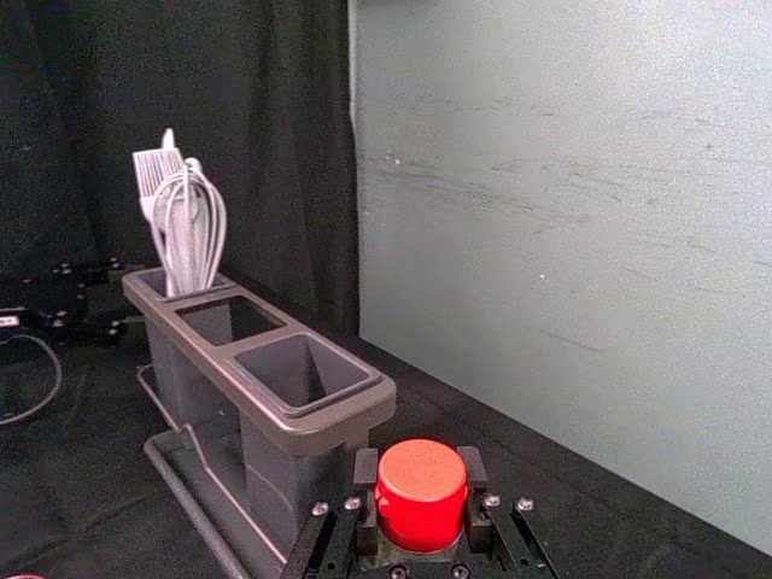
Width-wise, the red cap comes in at 2.4 centimetres.
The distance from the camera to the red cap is 11.6 centimetres.
